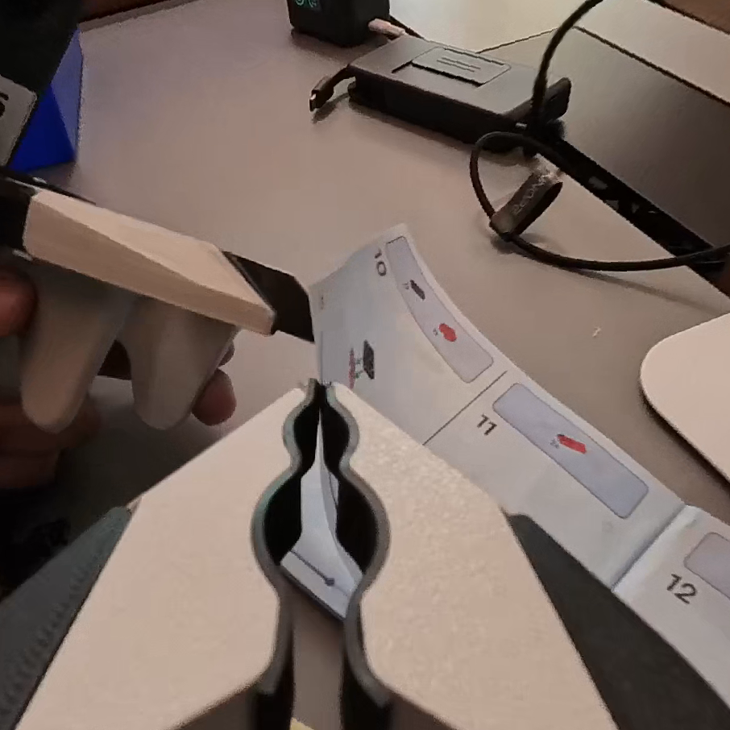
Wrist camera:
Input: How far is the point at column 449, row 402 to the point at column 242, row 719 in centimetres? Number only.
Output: 18.3
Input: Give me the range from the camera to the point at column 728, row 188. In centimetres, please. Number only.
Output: 34.4
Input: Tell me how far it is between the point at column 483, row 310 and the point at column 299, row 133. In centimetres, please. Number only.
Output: 20.2
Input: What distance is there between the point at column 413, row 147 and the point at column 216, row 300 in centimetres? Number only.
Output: 28.2
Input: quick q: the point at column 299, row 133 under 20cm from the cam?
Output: nope
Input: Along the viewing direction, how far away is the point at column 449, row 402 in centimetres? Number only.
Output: 24.0
